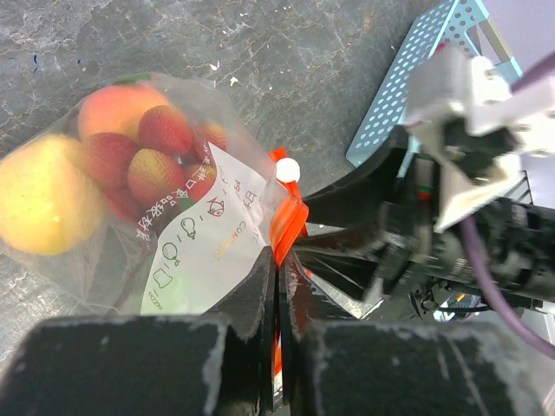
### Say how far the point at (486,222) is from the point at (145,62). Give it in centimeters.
About 32 cm

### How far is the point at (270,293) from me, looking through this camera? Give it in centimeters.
About 9 cm

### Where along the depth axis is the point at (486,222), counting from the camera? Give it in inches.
About 7 in

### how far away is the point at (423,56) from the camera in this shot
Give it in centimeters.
About 42 cm

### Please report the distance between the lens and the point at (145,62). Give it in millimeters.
About 324 mm

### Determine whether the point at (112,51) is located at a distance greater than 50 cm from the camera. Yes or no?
No

